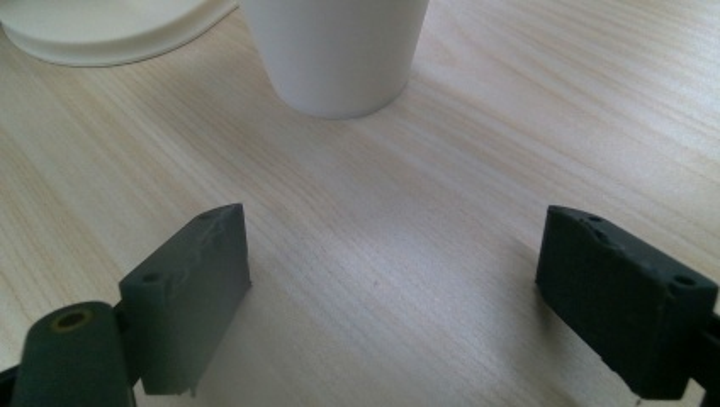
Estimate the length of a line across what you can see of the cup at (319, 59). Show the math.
Actual span ≈ 5.2 cm
Endpoints: (262, 59), (411, 59)
Apparent span = 411 − 262 = 149 px
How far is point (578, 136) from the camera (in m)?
0.133
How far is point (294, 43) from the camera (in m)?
0.110
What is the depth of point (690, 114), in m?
0.138
